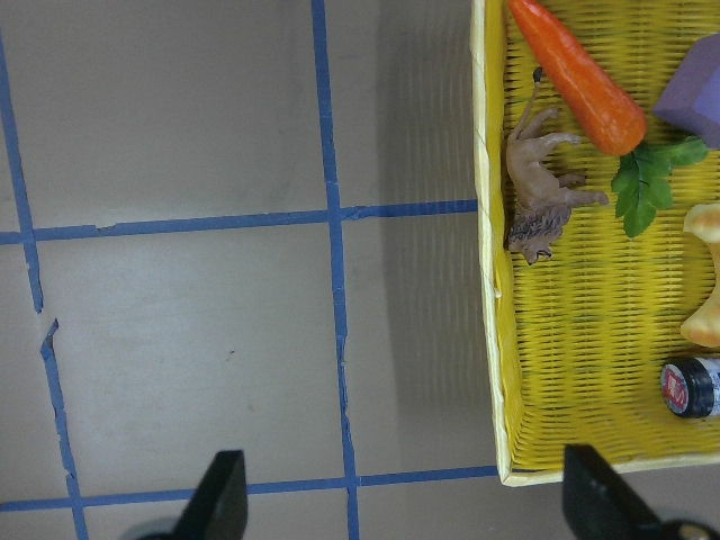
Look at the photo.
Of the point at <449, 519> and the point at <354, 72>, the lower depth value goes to the point at <354, 72>.
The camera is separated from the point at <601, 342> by 436 millimetres.
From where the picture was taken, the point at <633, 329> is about 435 millimetres away.
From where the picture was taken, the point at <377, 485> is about 464 millimetres away.
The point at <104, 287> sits 421 millimetres from the camera.
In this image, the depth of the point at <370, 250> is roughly 423 millimetres.
